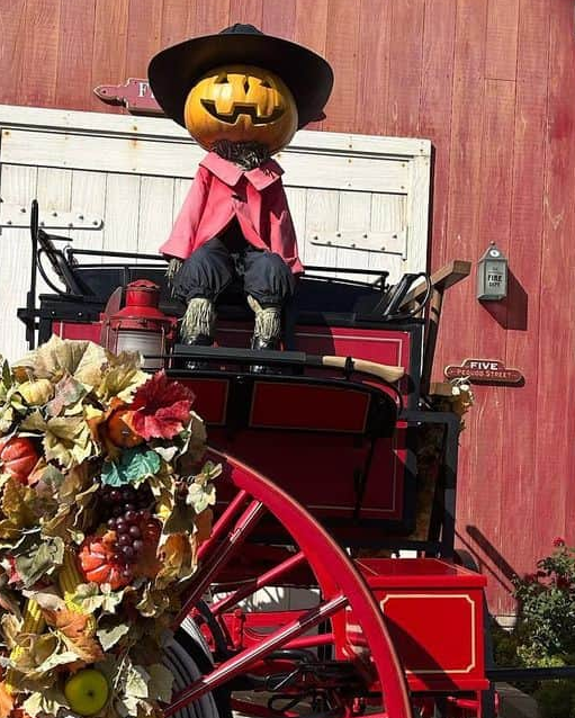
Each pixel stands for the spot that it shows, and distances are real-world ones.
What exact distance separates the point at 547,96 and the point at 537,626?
371cm

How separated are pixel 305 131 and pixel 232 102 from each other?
12.9ft

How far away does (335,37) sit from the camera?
319 inches

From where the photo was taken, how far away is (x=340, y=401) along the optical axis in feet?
10.3

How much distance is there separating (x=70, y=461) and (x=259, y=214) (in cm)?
204

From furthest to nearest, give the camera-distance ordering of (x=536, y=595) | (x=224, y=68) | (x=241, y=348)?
(x=536, y=595), (x=224, y=68), (x=241, y=348)

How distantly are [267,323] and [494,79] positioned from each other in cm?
517

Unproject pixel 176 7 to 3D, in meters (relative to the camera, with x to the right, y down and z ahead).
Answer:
(-0.75, -2.35, 8.06)

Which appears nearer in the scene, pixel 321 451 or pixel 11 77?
pixel 321 451

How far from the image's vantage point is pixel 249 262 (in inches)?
148

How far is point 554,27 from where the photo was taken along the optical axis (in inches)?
326

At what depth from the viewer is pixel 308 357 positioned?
318 centimetres

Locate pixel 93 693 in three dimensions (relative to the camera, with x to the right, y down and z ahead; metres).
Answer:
(-0.35, 0.61, 2.13)

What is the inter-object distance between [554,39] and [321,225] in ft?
6.91

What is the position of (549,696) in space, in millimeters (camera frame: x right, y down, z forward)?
(1256, 1615, 5621)

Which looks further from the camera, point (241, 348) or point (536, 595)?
point (536, 595)

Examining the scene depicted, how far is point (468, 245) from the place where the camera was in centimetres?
802

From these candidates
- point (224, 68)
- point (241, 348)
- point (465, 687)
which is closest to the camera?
point (465, 687)

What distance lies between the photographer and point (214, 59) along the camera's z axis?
162 inches

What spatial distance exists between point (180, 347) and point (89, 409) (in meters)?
0.96

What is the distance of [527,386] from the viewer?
7938 millimetres

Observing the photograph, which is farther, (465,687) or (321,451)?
(321,451)

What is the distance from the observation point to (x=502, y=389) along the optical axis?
7.90 meters
